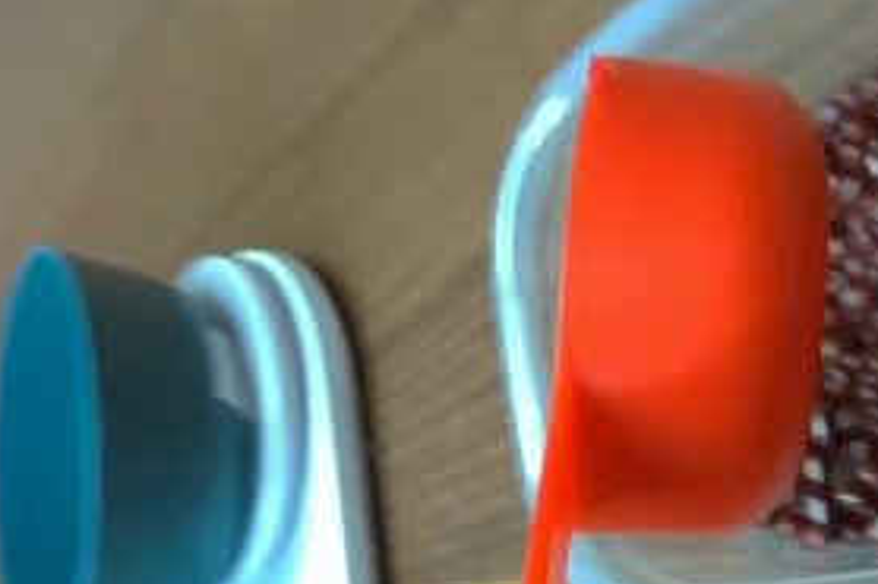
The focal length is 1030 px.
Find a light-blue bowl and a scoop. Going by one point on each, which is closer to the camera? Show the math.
Light-blue bowl: pixel (118, 446), depth: about 34.0 cm
Scoop: pixel (702, 200), depth: about 11.5 cm
Depths: 11.5 < 34.0
Closer: scoop
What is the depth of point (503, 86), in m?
0.34
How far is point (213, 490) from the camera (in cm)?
37.1
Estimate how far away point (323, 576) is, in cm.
38.3
